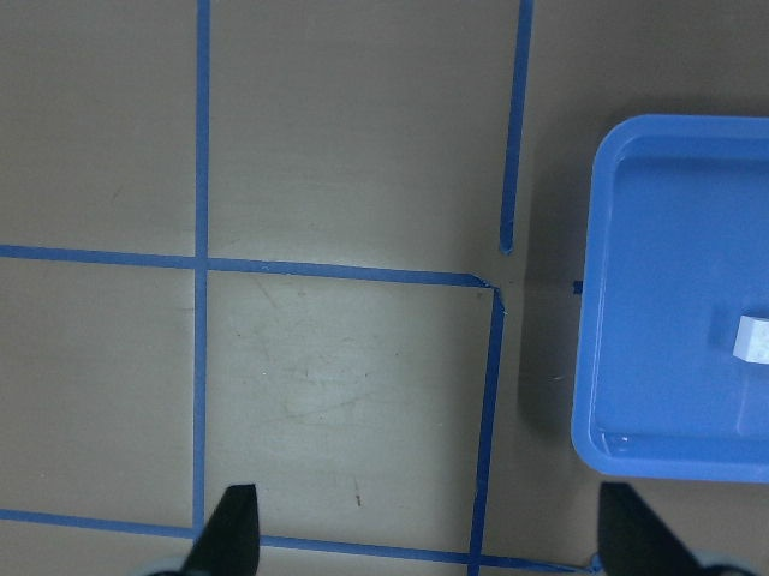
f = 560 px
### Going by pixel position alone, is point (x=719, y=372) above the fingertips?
yes

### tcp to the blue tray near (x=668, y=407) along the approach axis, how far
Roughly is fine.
approx. 28 centimetres

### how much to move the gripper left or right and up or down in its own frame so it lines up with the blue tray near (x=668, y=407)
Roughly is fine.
21 centimetres right, 7 centimetres down

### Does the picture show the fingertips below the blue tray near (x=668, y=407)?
yes

